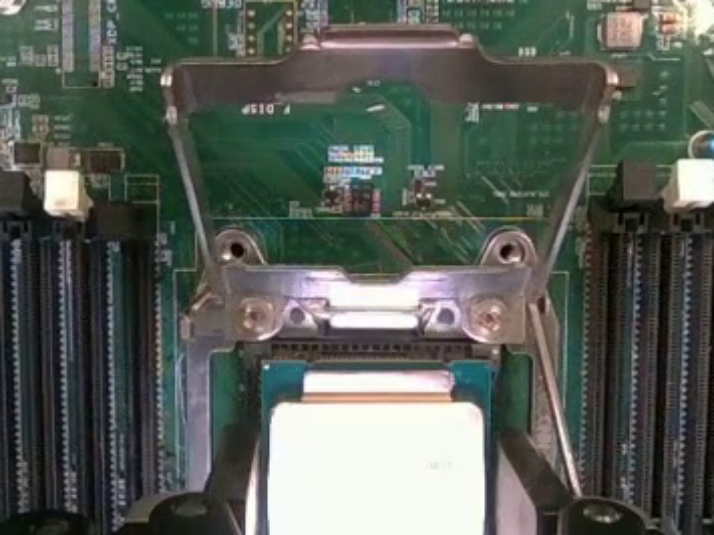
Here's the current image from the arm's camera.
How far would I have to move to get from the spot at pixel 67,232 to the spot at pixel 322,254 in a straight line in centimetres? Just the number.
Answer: 5.0
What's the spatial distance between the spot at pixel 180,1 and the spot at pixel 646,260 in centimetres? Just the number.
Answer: 10.6
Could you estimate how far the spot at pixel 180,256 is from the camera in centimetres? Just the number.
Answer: 16.1
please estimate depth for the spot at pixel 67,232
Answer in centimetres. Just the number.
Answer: 14.7
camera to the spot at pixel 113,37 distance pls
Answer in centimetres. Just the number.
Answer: 15.5
